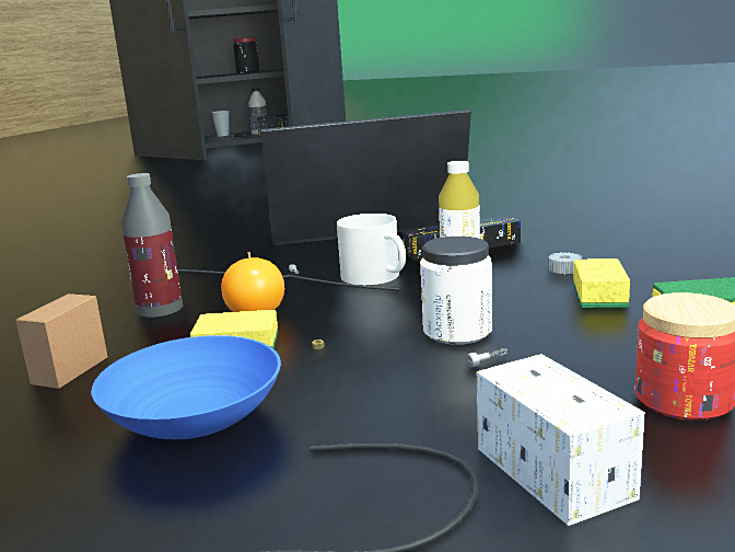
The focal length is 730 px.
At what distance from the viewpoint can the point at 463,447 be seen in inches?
25.28

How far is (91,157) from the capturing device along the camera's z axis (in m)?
2.627

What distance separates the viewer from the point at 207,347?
0.789 m

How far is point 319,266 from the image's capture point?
1.170 m

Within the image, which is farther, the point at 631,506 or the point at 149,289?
the point at 149,289

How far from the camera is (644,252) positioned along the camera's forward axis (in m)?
1.131

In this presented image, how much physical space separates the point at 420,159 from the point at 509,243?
208 mm

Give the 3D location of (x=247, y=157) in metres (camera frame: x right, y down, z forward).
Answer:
(-0.388, -0.385, 2.347)

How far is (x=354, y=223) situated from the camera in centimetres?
112.3

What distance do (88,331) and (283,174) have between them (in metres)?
0.489

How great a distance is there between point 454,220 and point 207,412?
0.556 m

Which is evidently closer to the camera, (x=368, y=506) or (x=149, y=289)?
(x=368, y=506)

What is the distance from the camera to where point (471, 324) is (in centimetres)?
83.7

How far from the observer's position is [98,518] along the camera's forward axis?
0.571m

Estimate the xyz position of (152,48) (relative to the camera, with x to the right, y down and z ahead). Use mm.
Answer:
(-696, -735, 2329)

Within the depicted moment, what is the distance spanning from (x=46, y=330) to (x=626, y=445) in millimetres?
590

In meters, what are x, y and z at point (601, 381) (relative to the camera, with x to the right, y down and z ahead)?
(0.233, 0.106, 0.743)

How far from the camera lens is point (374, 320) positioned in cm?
93.6

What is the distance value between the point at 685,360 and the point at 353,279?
0.525 m

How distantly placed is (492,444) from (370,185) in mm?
724
